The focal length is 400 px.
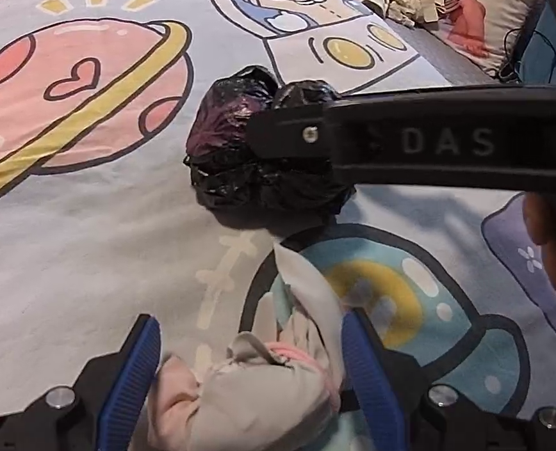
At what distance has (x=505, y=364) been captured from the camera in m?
0.164

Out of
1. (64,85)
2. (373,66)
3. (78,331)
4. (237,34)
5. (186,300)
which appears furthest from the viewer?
(373,66)

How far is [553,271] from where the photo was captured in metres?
0.108

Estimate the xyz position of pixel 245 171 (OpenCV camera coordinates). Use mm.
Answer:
(-13, -22, 161)

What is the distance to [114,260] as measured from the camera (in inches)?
5.78

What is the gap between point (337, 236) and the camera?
0.187m

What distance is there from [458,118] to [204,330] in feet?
0.369

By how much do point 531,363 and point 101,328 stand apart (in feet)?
0.674

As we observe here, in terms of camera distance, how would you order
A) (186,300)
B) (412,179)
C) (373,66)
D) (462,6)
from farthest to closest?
(462,6) → (373,66) → (186,300) → (412,179)

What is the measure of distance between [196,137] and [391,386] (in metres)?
0.129

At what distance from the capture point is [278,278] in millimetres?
161

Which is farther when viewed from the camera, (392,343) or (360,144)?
(392,343)

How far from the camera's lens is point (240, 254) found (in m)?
0.166

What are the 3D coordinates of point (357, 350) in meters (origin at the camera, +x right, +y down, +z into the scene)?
(0.023, 0.036, 0.108)

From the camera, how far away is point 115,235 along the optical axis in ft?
0.503

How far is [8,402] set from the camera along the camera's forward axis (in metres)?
0.100

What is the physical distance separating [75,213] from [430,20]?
100.4 cm

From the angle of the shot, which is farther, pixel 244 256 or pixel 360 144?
pixel 244 256

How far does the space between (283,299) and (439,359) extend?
0.078 m

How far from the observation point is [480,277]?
0.195 meters

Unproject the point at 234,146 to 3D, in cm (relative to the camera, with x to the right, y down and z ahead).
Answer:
(-1.8, -3.2, 15.9)

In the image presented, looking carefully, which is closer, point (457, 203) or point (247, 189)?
point (247, 189)
